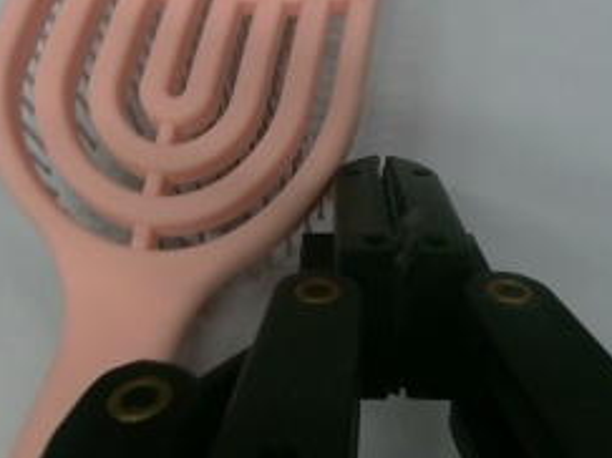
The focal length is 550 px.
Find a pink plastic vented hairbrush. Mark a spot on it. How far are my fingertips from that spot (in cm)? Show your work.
Where the fingertips would meet: pixel (369, 207), depth ≈ 11.2 cm
Pink plastic vented hairbrush: pixel (177, 66), depth ≈ 9.8 cm
Forward = object depth - fingertip depth = 9.8 - 11.2 = -1.4 cm
Right of the fingertips ≈ -3.6 cm
Down from the fingertips ≈ -2.6 cm
Distance = sqrt(forward^2 + right^2 + down^2) = sqrt((-1.4)^2 + (-3.6)^2 + (-2.6)^2) = 4.7 cm
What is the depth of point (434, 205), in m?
0.086
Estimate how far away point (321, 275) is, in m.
0.075
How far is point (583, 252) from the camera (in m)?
0.129
